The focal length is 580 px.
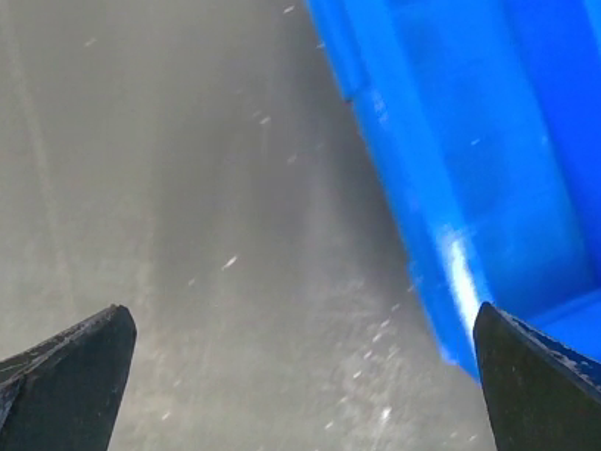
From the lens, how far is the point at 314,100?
26.3 centimetres

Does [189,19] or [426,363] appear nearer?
[189,19]

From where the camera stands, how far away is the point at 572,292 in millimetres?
276

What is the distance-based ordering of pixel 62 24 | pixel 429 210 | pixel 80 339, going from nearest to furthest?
pixel 80 339
pixel 429 210
pixel 62 24

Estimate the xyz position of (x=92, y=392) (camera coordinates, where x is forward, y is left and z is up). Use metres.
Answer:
(0.122, 0.044, -0.035)

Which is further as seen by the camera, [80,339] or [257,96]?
[257,96]

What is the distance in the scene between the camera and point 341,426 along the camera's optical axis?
0.906 feet

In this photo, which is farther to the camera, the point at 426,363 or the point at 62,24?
the point at 426,363

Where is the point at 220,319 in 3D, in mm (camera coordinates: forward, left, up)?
(266, 37, -43)

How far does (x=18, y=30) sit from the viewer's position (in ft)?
0.813

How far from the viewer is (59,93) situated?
252mm

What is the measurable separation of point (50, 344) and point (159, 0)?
184 mm

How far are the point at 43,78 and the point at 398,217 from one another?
16.5 cm

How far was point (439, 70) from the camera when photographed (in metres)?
0.264

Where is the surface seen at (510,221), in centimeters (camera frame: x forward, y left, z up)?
(27.2, -10.0, 0.2)

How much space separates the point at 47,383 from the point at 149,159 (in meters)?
0.167

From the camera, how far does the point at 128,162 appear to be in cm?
25.7

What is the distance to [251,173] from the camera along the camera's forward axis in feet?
0.862

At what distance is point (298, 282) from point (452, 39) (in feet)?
0.434

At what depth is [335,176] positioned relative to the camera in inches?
10.51

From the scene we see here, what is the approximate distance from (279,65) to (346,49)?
0.128ft

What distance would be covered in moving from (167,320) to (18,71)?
4.91 inches

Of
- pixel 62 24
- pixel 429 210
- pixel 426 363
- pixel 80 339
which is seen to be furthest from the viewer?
pixel 426 363
